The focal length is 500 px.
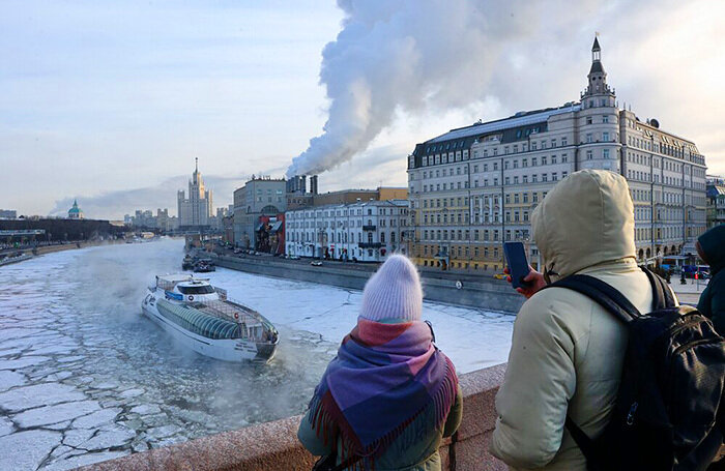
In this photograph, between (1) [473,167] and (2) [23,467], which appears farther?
(1) [473,167]

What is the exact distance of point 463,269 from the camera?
135ft

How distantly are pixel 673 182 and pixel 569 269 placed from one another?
48.3 metres

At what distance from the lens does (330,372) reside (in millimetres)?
1906

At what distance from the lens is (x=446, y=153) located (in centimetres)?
4544

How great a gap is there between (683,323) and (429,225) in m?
46.0

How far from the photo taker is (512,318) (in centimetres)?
2516

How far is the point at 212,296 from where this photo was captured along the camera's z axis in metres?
26.6

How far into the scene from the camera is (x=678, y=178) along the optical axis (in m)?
43.5

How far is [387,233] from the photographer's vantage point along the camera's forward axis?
175ft

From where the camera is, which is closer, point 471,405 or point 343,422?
point 343,422

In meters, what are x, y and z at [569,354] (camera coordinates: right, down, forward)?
(0.63, 0.36, 1.53)

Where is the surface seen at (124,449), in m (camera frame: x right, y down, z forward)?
(-4.95, 4.46, 10.48)

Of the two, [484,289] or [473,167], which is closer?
[484,289]

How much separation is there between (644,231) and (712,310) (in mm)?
39196

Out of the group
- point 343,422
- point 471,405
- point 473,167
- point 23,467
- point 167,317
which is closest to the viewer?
point 343,422

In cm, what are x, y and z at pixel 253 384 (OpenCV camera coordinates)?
(-344, 470, 1585)

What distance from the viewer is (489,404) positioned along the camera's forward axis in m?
3.59

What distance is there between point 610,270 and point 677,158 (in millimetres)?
50081

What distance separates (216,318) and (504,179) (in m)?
27.1

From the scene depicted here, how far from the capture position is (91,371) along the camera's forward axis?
53.7ft

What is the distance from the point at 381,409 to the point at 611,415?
0.76m

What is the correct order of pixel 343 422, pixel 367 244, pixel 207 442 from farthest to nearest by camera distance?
pixel 367 244 > pixel 207 442 > pixel 343 422
